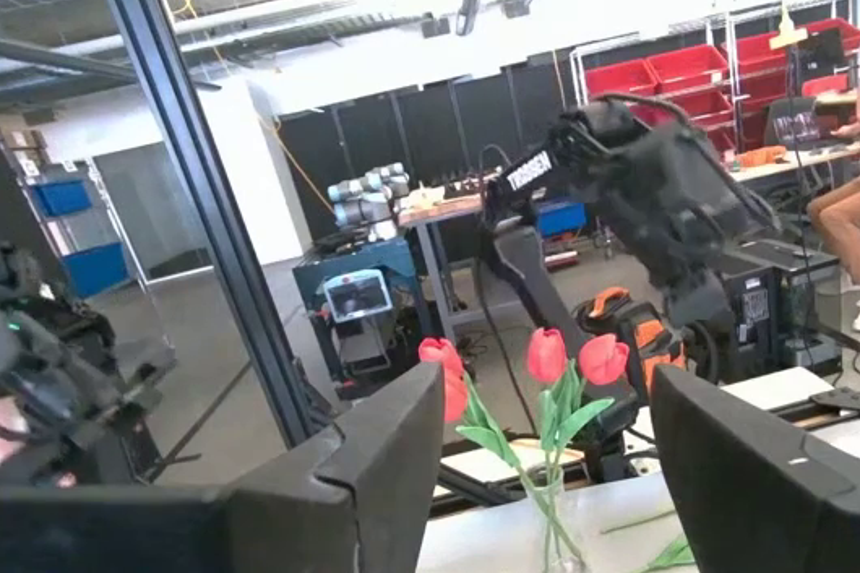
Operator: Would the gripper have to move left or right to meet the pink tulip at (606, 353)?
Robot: right
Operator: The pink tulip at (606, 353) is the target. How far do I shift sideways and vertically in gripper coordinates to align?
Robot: right 8.0 centimeters, then down 15.9 centimeters
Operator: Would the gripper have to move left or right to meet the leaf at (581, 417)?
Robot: right
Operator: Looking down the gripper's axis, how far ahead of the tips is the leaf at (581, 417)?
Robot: around 31.1 centimeters
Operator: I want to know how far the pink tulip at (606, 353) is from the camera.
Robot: around 46.2 centimeters
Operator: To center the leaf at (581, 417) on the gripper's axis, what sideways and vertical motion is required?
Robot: right 6.1 centimeters, then down 22.2 centimeters
